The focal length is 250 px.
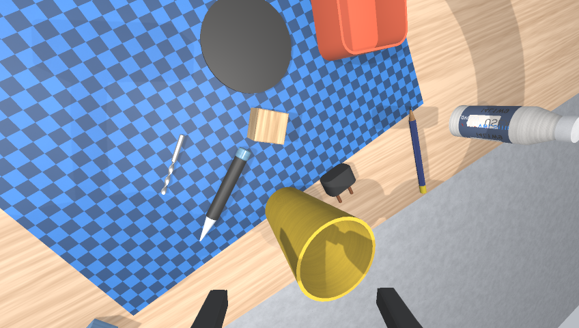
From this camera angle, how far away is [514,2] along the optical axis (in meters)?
0.381

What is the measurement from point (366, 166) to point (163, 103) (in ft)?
0.830

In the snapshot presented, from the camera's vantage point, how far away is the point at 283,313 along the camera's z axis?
4.916 feet

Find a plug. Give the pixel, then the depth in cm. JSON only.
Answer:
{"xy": [338, 180], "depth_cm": 29.5}

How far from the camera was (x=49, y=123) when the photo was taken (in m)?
0.199

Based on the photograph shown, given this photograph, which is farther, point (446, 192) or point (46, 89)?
point (446, 192)

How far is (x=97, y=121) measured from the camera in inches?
8.33

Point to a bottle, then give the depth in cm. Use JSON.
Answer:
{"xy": [513, 124], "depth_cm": 31.0}

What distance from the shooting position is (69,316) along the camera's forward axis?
0.236m

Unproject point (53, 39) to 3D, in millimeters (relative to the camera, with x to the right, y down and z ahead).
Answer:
(-179, -94, 190)

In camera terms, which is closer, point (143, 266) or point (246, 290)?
point (143, 266)

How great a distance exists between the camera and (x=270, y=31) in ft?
0.808

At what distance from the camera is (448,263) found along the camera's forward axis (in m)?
2.079

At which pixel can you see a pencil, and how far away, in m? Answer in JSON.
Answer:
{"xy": [417, 152], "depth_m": 0.360}

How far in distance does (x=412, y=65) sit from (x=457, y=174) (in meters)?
1.890

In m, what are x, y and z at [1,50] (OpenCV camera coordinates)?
(-0.207, -0.081, 0.180)

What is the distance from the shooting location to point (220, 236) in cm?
27.8

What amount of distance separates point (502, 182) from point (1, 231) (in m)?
2.799

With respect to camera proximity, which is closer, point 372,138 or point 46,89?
point 46,89

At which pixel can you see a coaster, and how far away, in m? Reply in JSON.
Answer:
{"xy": [246, 44], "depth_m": 0.240}

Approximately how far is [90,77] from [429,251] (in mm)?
2260

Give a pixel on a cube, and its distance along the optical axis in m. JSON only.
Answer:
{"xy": [267, 126], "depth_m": 0.239}

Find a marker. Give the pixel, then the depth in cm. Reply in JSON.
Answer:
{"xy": [225, 188], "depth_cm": 25.5}
